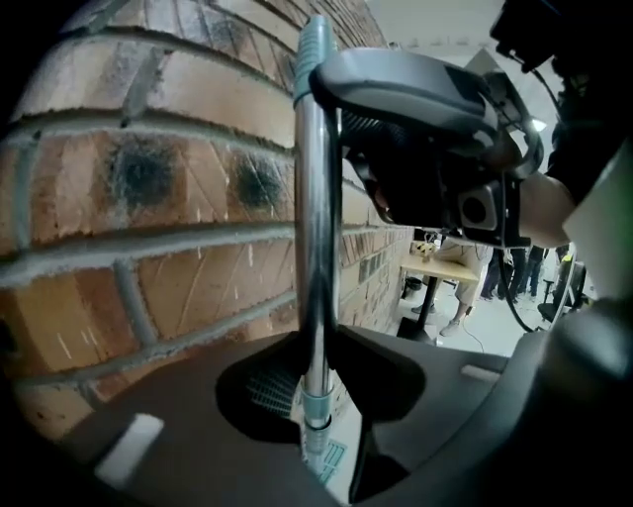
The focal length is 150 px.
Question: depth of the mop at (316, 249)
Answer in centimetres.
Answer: 7.5

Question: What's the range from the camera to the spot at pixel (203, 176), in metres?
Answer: 0.067

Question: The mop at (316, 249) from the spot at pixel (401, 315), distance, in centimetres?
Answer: 203.3

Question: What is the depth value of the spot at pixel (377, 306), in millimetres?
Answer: 530

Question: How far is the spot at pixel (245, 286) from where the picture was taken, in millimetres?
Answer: 101

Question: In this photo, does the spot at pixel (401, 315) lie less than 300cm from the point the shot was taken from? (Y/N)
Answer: Y

